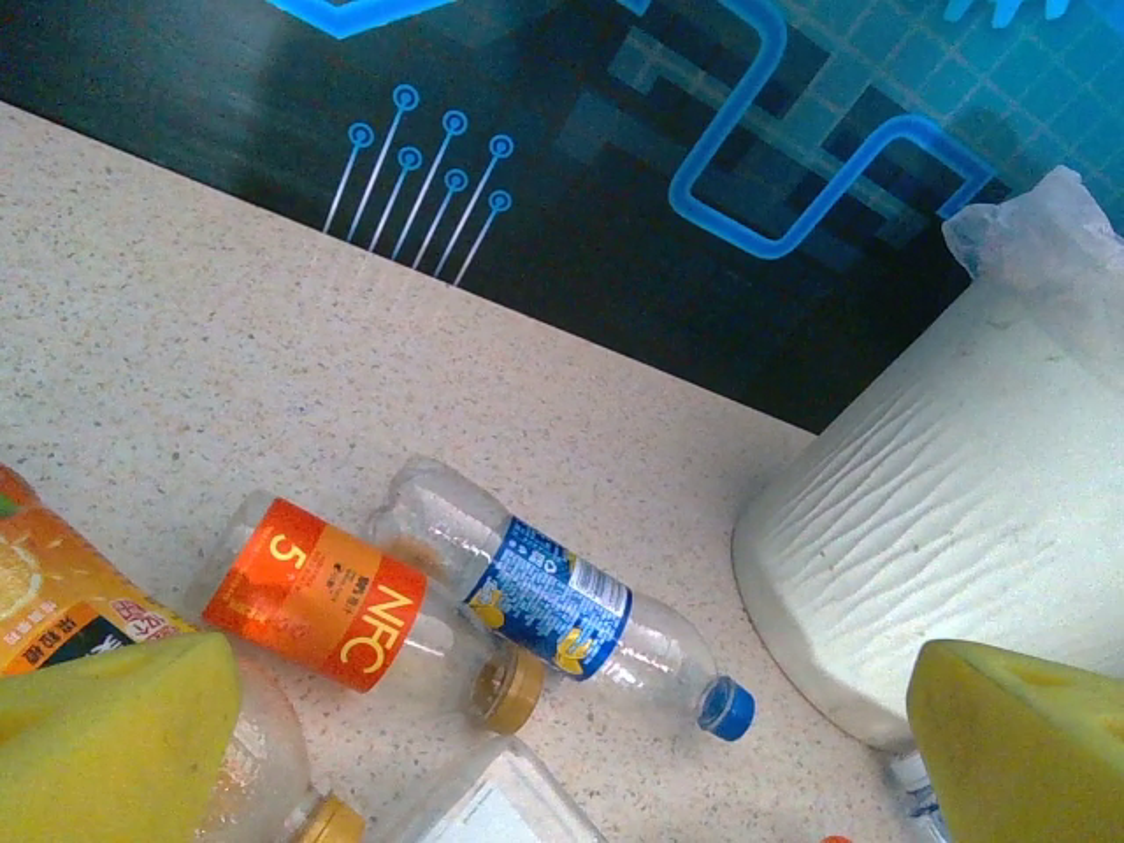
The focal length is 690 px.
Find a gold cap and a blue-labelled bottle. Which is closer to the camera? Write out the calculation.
Gold cap: pixel (341, 817), depth ≈ 23.9 cm
Blue-labelled bottle: pixel (615, 640), depth ≈ 34.5 cm
Compare the depths: 23.9 < 34.5
Answer: gold cap
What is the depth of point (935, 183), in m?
0.55
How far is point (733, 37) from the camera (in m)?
0.46
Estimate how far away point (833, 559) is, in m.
0.44
